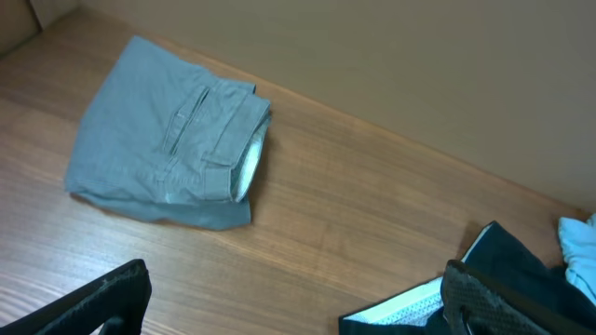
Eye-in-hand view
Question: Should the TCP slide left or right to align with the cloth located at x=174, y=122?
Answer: Left.

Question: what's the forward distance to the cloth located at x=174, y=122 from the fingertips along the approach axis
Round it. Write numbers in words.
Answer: Thirty-seven centimetres.

